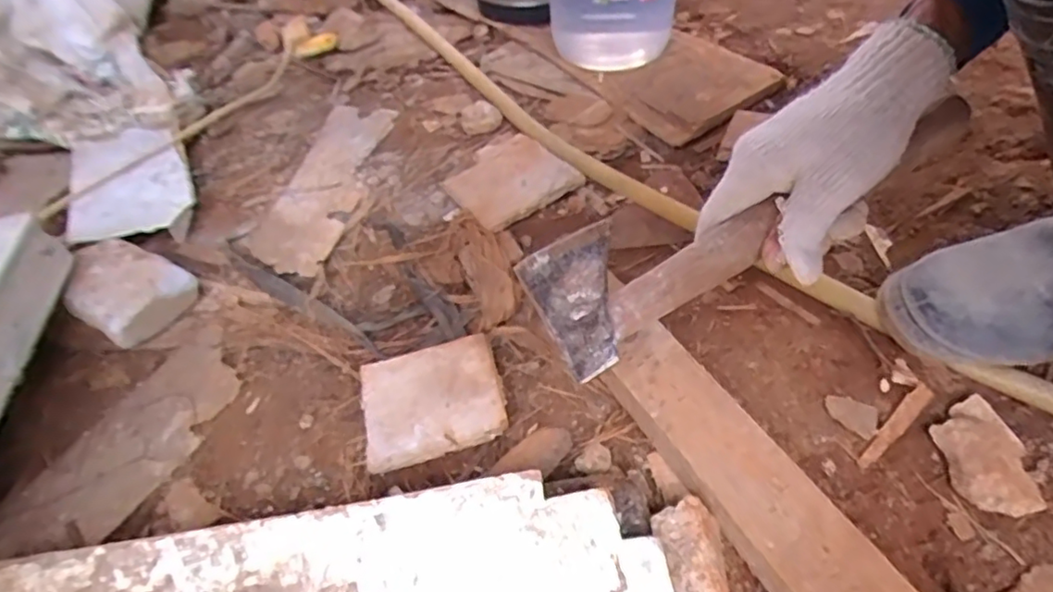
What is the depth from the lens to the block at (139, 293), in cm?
52.8
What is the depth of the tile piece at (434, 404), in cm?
46.8
